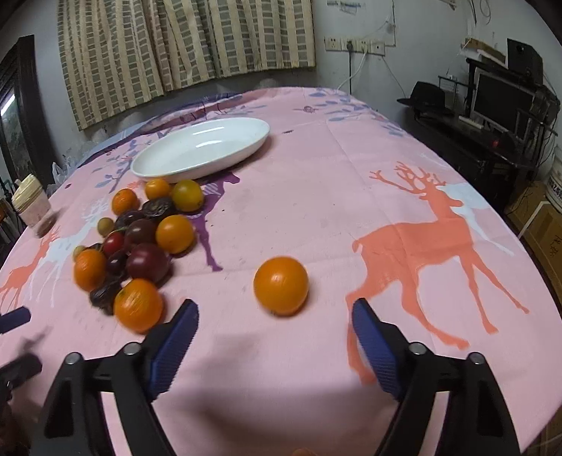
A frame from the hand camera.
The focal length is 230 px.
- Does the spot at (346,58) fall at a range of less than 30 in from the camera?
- no
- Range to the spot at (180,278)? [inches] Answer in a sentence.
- The distance from the camera to the spot at (180,278) is 7.4 in.
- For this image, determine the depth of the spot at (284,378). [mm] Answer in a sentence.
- Along the camera's viewing axis, the spot at (284,378) is 118 mm out.
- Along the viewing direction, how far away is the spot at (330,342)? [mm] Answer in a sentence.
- Along the camera's viewing axis, the spot at (330,342) is 133 mm out.
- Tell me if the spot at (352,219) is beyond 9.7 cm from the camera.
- yes
